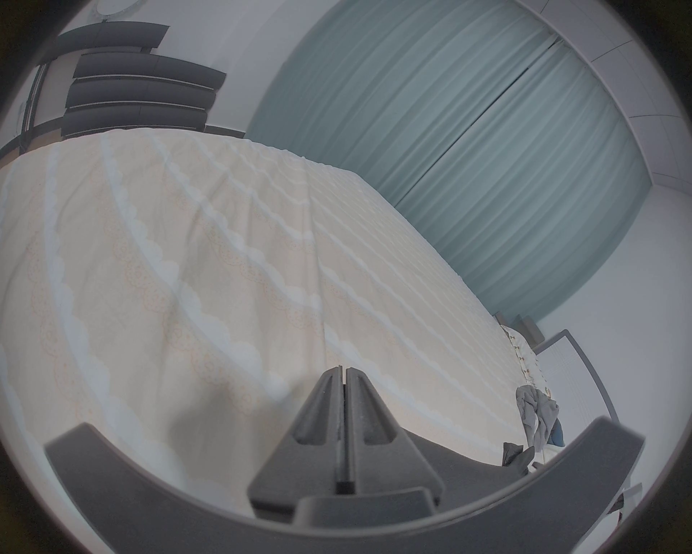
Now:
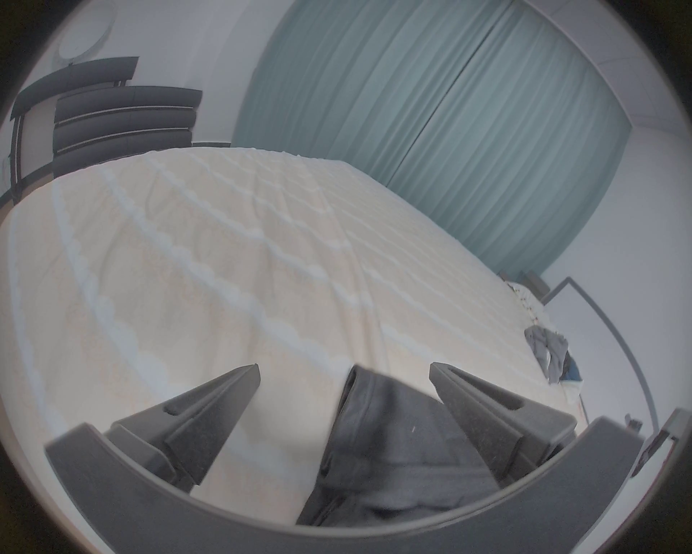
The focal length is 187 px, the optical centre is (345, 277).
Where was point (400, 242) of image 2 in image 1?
[398, 285]
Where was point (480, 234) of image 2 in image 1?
[484, 271]
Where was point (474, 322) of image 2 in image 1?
[469, 401]
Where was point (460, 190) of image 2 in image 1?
[471, 223]
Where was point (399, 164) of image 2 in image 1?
[413, 186]
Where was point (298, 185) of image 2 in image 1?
[283, 192]
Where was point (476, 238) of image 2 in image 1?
[478, 275]
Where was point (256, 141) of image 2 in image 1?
[271, 136]
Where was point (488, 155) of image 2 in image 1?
[505, 191]
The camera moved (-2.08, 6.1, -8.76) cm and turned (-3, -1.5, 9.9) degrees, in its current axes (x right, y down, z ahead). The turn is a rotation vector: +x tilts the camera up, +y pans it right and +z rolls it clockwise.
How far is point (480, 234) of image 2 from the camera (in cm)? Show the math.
Same point in image 1: (484, 271)
Lens distortion: too large to triangulate
Depth ≈ 133.6 cm
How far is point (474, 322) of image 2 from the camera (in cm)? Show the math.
Same point in image 1: (469, 401)
Lens distortion: too large to triangulate
Depth ≈ 32.9 cm
